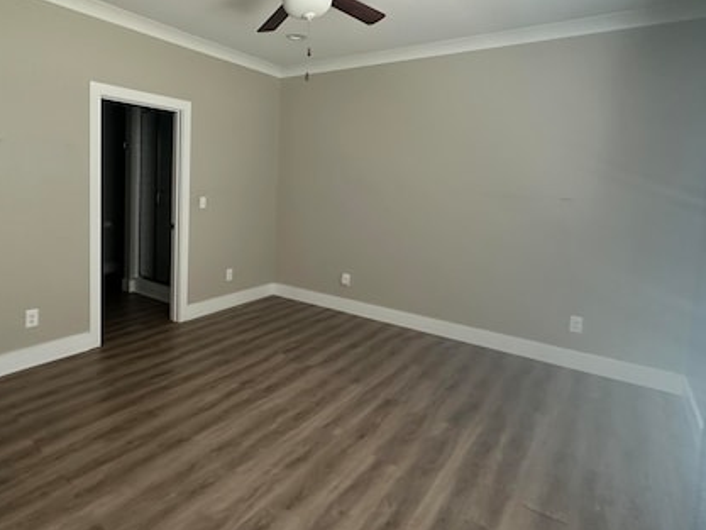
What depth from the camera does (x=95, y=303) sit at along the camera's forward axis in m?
3.44

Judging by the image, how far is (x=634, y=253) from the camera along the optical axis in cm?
373

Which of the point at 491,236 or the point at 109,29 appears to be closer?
the point at 109,29

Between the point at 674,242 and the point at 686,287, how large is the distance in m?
0.32

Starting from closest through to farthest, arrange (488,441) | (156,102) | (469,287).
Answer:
1. (488,441)
2. (156,102)
3. (469,287)

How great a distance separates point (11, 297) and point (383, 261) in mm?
3269

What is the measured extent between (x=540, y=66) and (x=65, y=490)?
4294mm

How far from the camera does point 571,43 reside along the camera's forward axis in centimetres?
364

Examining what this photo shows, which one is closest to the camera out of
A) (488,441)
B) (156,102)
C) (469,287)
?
(488,441)

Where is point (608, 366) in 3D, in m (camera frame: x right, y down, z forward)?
(1.91, 0.73, 3.90)

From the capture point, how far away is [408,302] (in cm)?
463

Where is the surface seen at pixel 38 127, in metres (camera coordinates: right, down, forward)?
(-2.27, -0.98, 2.79)

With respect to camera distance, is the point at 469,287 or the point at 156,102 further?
the point at 469,287

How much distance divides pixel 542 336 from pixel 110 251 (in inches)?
206

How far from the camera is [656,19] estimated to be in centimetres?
337

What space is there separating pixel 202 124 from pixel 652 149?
12.2 feet

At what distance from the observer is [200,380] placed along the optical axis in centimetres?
316

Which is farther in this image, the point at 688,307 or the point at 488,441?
the point at 688,307

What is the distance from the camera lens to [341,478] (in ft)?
7.71

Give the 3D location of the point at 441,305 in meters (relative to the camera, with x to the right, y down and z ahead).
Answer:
(0.78, 0.35, 4.48)

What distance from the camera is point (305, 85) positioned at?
4.81 meters

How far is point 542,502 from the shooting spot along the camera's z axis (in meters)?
2.39

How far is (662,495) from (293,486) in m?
1.79
